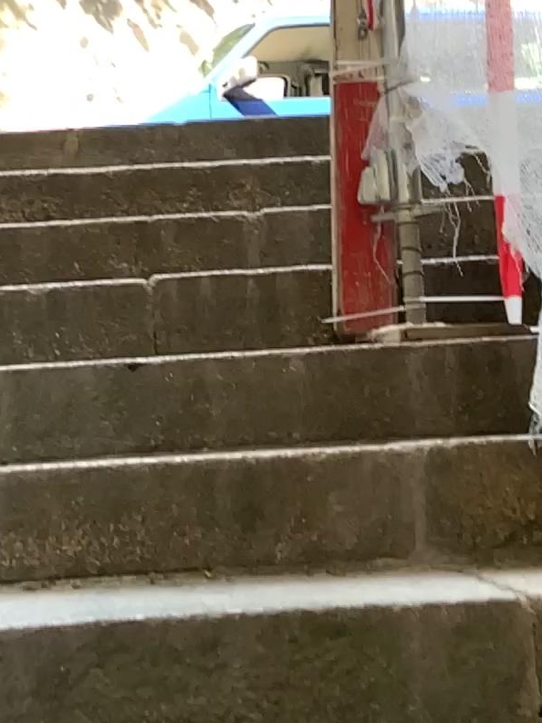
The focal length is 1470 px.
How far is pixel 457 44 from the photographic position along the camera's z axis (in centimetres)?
248

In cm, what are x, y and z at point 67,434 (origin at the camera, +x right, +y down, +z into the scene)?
(-34, 12, 247)

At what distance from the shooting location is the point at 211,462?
7.52 ft

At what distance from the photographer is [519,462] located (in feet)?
7.43

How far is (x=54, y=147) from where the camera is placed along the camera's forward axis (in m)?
3.83

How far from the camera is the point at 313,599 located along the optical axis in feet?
6.39

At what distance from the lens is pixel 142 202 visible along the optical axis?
134 inches

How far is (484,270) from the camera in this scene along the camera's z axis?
2.91 metres

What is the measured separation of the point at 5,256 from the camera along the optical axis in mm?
3147

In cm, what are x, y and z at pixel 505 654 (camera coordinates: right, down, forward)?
(29, 36, 189)

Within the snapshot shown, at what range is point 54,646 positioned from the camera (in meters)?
1.84

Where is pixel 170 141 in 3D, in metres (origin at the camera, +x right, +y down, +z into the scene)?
(-0.26, -0.58, 3.84)
